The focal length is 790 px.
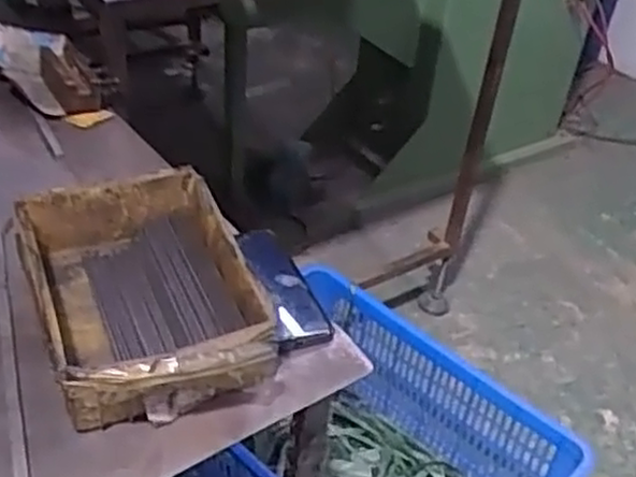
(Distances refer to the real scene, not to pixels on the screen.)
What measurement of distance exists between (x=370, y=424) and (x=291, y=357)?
0.816 m

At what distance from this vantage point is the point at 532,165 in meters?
2.370

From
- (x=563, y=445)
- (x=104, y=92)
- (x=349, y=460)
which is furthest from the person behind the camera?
(x=349, y=460)

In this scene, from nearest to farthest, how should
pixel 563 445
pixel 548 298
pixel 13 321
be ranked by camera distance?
pixel 13 321 < pixel 563 445 < pixel 548 298

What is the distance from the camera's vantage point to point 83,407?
611 millimetres

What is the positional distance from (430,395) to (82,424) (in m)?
0.885

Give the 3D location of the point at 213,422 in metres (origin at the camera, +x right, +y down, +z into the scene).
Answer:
(-0.086, 0.151, 0.646)

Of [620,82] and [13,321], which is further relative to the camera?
[620,82]

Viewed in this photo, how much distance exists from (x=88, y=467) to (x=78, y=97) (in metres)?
0.562

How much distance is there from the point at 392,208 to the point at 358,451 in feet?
3.025

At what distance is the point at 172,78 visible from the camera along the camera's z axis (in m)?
2.755

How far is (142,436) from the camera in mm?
636

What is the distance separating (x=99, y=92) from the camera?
1044 mm

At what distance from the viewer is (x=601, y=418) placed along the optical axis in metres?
1.655

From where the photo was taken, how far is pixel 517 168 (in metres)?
2.367

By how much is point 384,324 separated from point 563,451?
0.359m

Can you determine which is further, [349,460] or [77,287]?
[349,460]

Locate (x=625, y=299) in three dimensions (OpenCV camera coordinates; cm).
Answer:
(75.0, 14.8, 194.7)

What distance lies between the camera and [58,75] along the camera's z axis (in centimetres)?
100.8

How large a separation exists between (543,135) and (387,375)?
52.93 inches

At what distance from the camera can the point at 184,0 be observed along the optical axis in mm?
1096

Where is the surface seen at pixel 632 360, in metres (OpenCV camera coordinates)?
(0.698, 0.271, 1.774)

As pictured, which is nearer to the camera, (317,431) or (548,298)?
(317,431)
